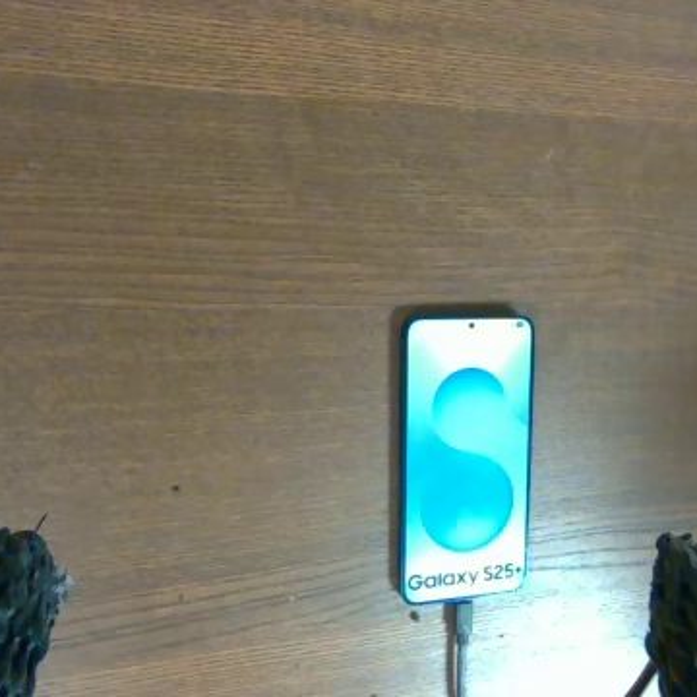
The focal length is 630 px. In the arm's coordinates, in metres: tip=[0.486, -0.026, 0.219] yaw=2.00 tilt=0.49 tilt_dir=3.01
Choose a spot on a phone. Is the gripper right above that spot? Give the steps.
Phone: pixel (469, 355)
Spot straight below the gripper: (238, 394)
Error right in the picture ~ 0.121 m
Error up in the picture ~ 0.019 m
Picture right, in the arm's axes = (cos(yaw), sin(yaw)) = (cos(2.00), sin(2.00)) = (-0.416, 0.909)
Picture up, in the arm's axes = (-sin(yaw), cos(yaw)) = (-0.909, -0.416)
Move = error right * picture right + error up * picture up = 0.121 * (-0.416, 0.909) + 0.019 * (-0.909, -0.416) = (-0.068, 0.102) m
Target = tip + move = (0.486, -0.026) + (-0.068, 0.102) = (0.418, 0.076) m
Distance to move = sqrt((-0.068)**2 + 0.102**2) = 0.123 m
Lined up (within 0.02 m)? 0.123 >= 0.02, so no
